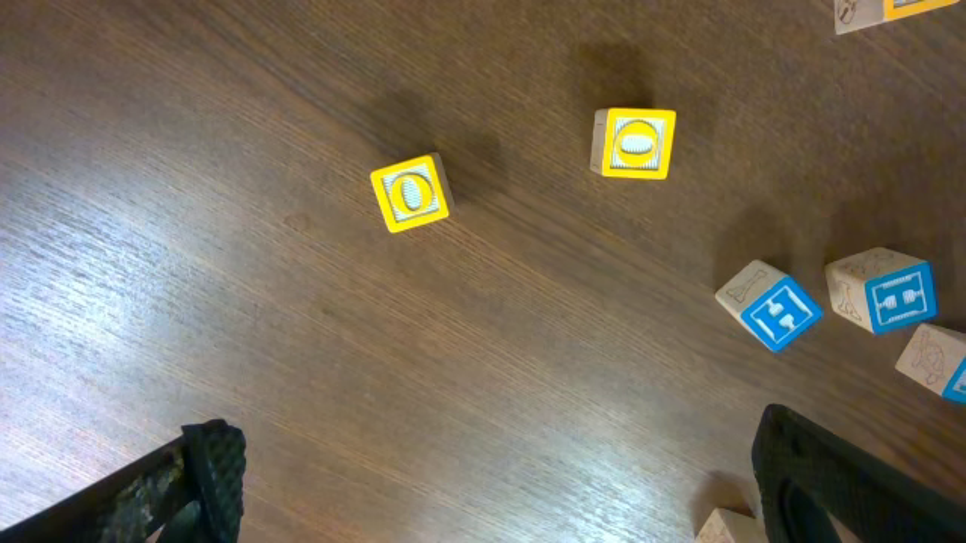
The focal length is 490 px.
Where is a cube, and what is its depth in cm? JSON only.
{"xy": [762, 296], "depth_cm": 23.8}
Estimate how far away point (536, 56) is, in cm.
24.0
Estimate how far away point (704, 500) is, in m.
0.309
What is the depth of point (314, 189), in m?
0.262
